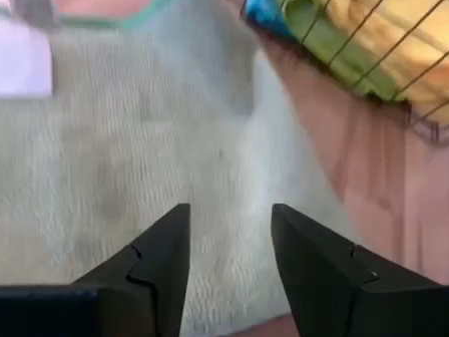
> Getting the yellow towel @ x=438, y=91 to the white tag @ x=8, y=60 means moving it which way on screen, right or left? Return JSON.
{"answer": "left"}
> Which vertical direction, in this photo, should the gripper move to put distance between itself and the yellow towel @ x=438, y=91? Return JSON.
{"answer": "down"}
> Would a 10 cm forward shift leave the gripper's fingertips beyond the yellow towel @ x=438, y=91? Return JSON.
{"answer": false}
